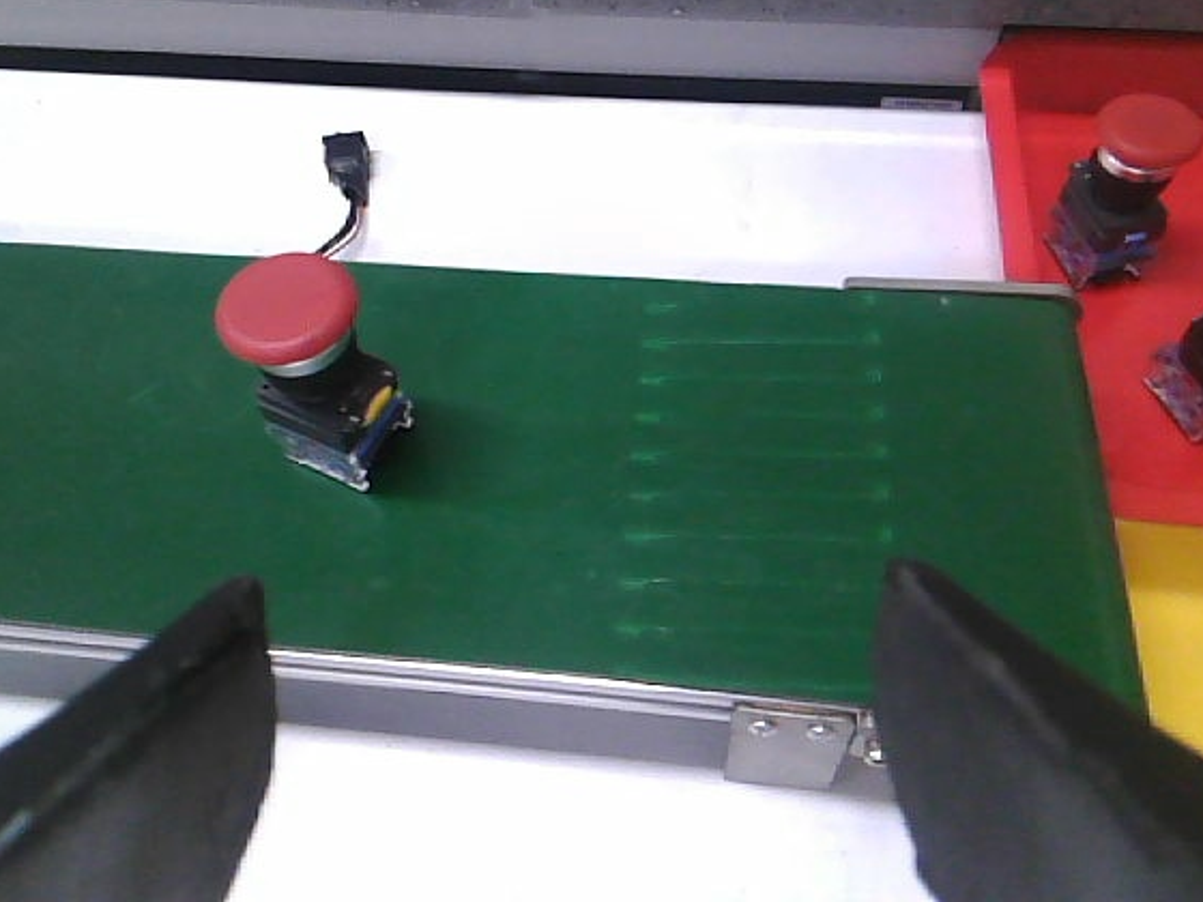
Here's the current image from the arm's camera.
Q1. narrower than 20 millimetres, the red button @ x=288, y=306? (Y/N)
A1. N.

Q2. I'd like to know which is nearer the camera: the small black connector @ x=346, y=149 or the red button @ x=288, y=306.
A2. red button

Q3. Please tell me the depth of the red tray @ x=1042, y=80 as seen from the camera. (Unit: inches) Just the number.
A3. 19.3

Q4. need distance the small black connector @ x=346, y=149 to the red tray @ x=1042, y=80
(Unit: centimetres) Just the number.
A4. 32.7

